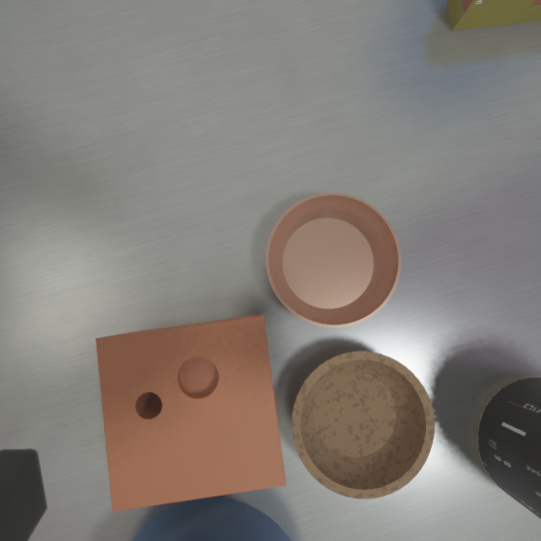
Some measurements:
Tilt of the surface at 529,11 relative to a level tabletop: 90 degrees
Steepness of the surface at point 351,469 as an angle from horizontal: 58 degrees
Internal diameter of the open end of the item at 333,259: 0.075 m
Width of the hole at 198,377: 0.020 m
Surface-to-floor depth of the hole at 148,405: 0.025 m
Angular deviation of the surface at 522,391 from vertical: 0 degrees
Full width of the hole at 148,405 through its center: 0.013 m
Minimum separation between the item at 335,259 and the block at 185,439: 0.012 m
